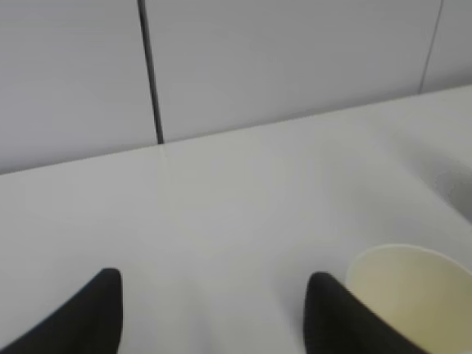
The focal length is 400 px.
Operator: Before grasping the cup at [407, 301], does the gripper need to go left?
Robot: no
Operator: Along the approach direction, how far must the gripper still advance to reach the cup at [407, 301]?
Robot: 10.7 centimetres
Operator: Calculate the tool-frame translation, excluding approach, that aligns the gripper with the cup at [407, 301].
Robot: right: 11.9 centimetres / down: 8.5 centimetres
